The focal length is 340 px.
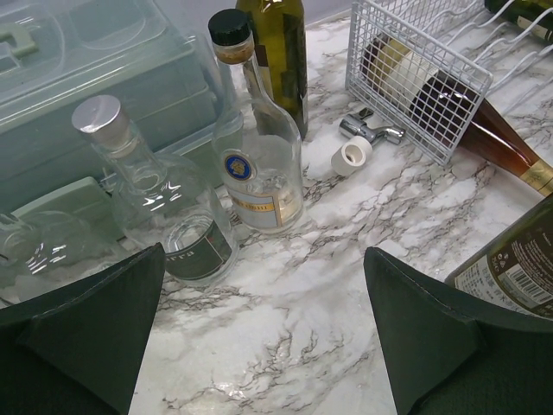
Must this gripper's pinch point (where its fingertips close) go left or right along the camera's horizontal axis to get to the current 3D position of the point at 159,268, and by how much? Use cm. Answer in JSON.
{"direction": "left", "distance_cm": 4.4}

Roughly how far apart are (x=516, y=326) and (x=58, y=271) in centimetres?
31.9

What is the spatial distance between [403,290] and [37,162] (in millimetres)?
341

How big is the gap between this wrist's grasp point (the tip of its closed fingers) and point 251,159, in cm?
16.8

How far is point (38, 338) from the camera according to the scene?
2.84 inches

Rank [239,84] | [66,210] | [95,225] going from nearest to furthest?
[239,84] → [66,210] → [95,225]

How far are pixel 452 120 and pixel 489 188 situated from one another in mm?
106

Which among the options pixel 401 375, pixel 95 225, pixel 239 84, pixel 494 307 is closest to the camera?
pixel 494 307

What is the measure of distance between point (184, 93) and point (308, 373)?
1.030 ft

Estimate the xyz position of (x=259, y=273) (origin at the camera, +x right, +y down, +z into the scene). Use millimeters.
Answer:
(-24, 74, 406)

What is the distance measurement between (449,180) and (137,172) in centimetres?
38.0

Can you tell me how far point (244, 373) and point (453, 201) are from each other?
324 millimetres

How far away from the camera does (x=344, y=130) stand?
48.2 cm

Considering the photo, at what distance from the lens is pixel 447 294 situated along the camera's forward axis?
9.1 cm

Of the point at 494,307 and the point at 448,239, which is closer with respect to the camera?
the point at 494,307

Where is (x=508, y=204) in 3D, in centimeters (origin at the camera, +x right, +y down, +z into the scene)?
(28.6, -0.9, 41.8)

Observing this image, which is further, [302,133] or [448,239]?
[302,133]

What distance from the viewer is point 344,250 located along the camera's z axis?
0.409m

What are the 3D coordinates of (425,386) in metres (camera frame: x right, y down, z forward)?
(0.038, 0.046, 0.088)

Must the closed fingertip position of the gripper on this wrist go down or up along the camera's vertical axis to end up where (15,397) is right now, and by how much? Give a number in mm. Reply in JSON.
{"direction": "down", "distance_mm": 19}

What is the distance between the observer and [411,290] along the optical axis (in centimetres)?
9.7

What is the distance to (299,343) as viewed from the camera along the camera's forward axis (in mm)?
363

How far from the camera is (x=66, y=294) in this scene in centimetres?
9.1

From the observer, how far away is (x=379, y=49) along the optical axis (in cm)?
45.1

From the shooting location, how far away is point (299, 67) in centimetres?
39.1

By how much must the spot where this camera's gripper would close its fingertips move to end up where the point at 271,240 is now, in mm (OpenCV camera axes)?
(-3, 18, 276)
